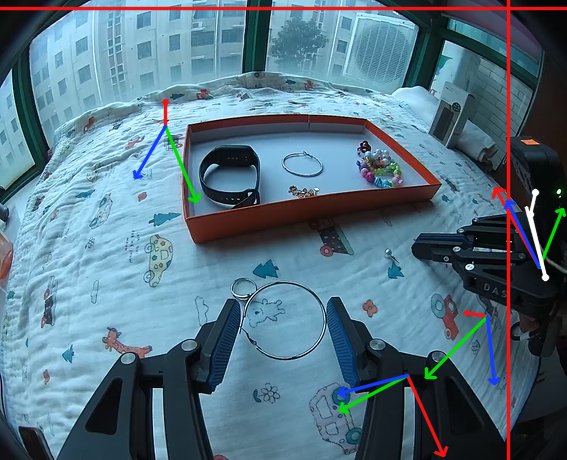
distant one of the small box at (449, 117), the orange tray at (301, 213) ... the small box
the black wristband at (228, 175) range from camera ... 0.224 m
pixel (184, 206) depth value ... 0.151 m
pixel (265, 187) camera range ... 0.217 m
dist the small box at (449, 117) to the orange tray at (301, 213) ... 0.533 m
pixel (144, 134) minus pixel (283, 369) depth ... 0.156 m
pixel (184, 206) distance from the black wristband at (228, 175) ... 0.088 m
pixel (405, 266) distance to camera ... 0.176 m
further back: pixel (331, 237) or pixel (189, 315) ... pixel (331, 237)
